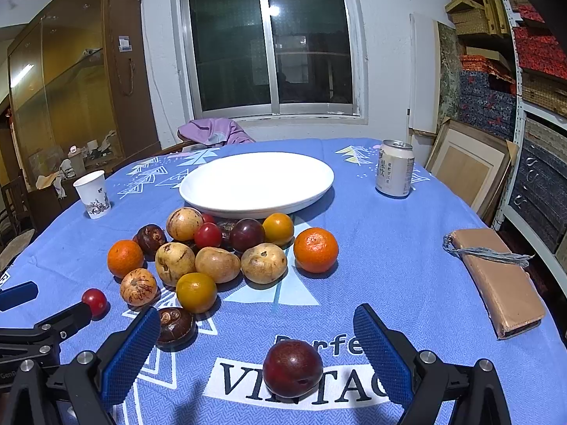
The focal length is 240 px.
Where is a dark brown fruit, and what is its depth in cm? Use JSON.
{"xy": [177, 320], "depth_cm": 18.1}
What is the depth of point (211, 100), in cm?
146.5
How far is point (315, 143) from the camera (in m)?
0.646
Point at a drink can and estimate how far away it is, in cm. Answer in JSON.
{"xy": [396, 158], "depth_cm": 32.4}
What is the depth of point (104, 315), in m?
0.213
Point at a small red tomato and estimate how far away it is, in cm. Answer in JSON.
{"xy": [209, 234], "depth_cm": 25.2}
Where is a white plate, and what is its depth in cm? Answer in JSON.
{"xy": [253, 184], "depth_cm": 42.9}
